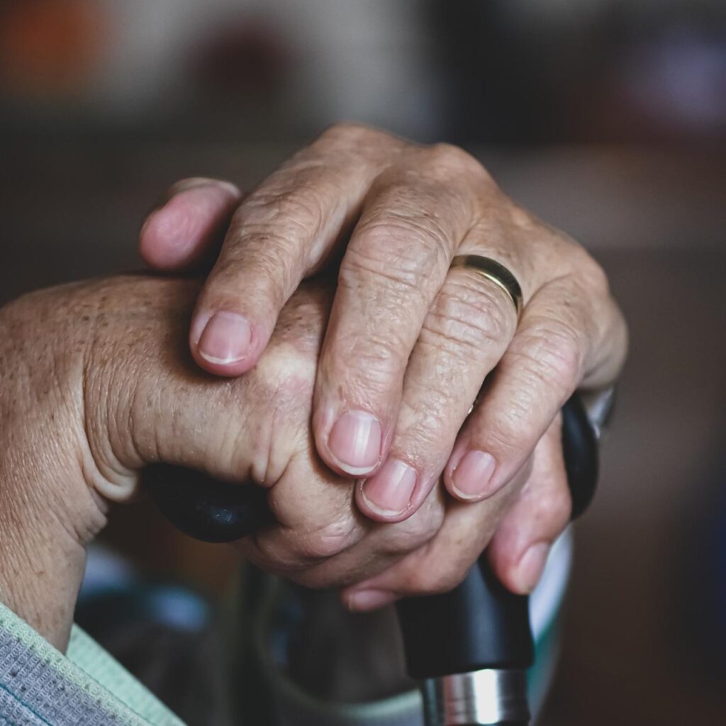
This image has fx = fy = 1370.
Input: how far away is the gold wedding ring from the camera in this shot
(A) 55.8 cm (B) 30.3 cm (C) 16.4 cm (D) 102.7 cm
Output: B
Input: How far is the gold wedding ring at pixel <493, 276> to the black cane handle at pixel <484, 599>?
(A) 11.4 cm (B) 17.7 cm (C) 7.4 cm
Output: C
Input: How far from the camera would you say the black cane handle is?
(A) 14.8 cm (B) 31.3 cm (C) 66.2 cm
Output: B
